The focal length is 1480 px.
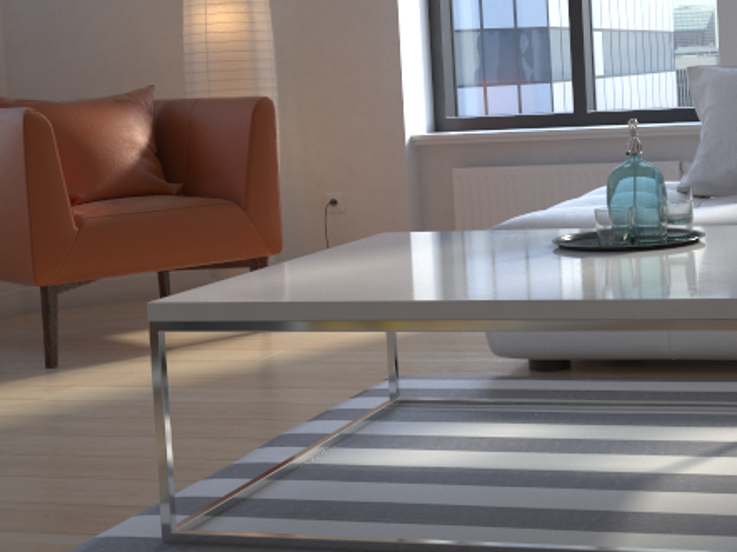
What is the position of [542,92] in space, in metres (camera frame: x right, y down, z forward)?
(0.74, -0.78, 6.24)

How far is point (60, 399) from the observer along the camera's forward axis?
422cm

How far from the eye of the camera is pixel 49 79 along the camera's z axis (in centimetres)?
594

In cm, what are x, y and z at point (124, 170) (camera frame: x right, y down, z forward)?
(-80, -35, 505)

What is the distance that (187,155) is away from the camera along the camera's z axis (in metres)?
5.32

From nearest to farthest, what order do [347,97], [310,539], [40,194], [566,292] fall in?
1. [566,292]
2. [310,539]
3. [40,194]
4. [347,97]

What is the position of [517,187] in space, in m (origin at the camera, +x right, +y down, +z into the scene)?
(0.60, -0.35, 5.90)

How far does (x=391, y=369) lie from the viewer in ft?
12.2

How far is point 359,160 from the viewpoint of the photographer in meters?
6.11

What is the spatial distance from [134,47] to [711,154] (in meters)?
2.64

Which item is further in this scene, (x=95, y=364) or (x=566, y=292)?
(x=95, y=364)

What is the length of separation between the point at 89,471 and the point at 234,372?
3.49ft

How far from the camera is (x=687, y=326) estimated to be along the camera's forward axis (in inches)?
91.9

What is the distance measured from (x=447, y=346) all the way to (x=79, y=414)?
116 cm

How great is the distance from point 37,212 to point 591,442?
210 centimetres

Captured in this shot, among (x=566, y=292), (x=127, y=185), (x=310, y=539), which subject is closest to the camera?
(x=566, y=292)

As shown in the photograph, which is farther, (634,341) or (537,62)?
(537,62)

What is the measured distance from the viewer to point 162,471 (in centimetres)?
275

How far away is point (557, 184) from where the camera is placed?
5.84 metres

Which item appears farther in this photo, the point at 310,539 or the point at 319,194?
the point at 319,194

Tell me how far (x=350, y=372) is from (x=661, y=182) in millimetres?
1394

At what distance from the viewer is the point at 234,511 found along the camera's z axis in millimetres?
2929

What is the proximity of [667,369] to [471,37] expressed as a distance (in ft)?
8.84
